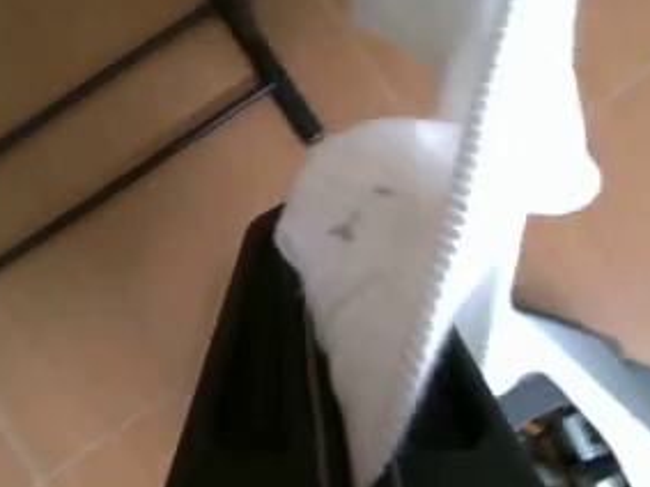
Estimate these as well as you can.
Query: Farther one, the spot at pixel (579, 465) or the spot at pixel (276, 182)?
Result: The spot at pixel (276, 182)
Query: So how far away from us is the spot at pixel (145, 1) in this picture?
Result: About 1.24 m
Query: Find the distance between the spot at pixel (138, 155) and the camera.
Result: About 1.22 m
Query: How far into the scene is the spot at pixel (76, 203), counting from the camera?
Result: About 1.21 m
Query: Checking: how far is the spot at pixel (579, 465) from the spot at pixel (115, 166)?
Result: About 0.83 m
